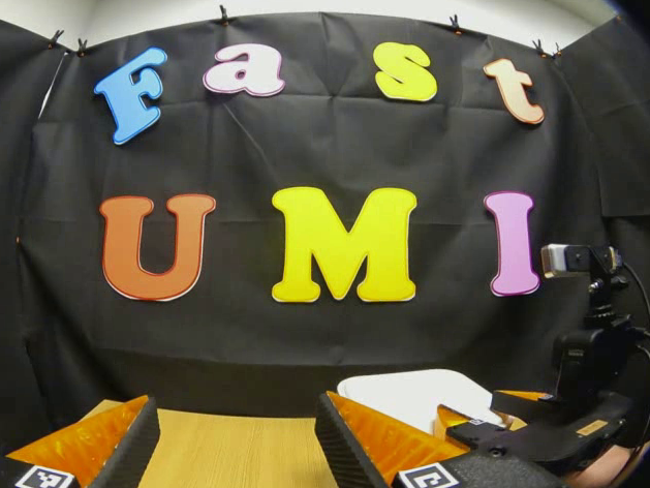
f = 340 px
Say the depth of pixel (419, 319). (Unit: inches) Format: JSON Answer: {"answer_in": 31.4}
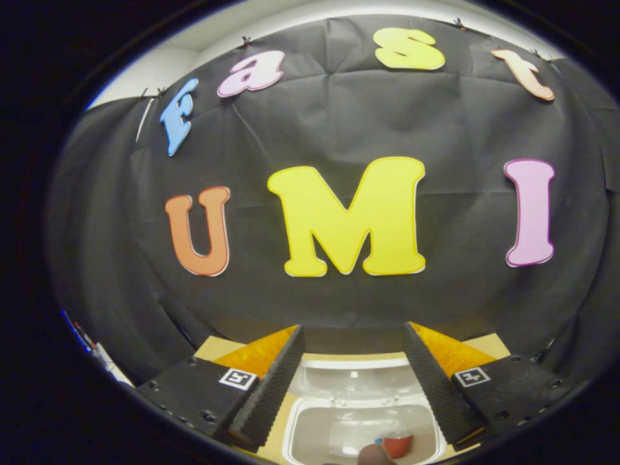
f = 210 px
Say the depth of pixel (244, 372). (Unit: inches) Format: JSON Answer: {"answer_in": 2.8}
